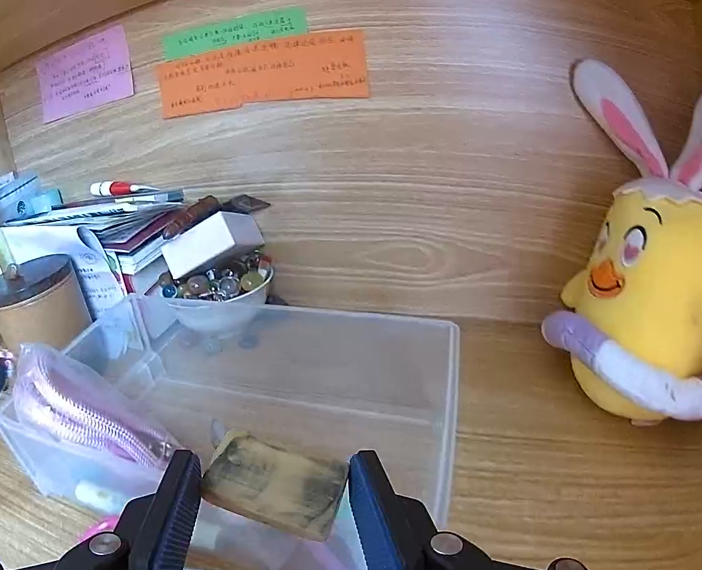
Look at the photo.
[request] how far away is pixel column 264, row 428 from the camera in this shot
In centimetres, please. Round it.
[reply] That's 29 centimetres.
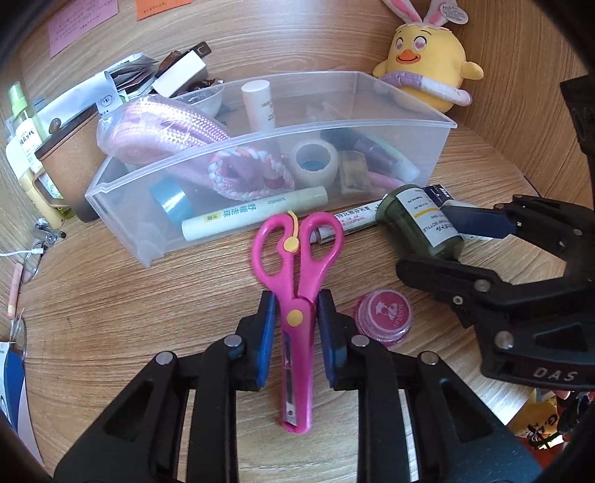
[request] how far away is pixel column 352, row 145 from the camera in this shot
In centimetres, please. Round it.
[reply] That's 13 centimetres.
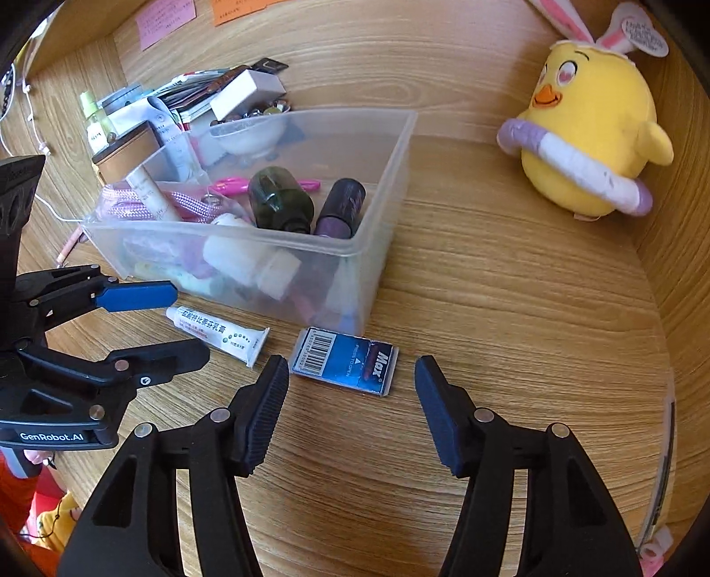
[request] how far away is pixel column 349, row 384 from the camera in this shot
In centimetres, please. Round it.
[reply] That's 13 centimetres.
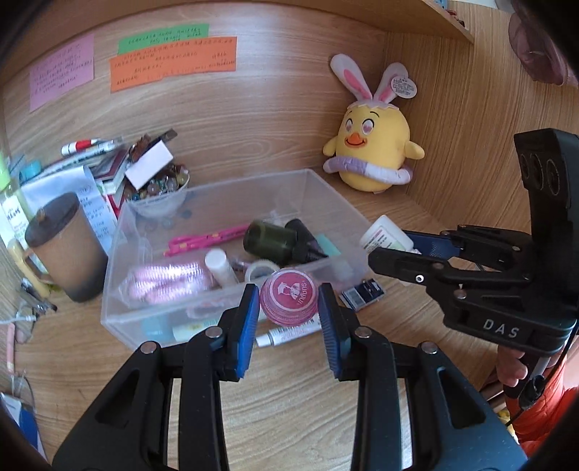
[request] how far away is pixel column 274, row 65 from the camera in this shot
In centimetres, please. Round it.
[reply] That's 30 centimetres.
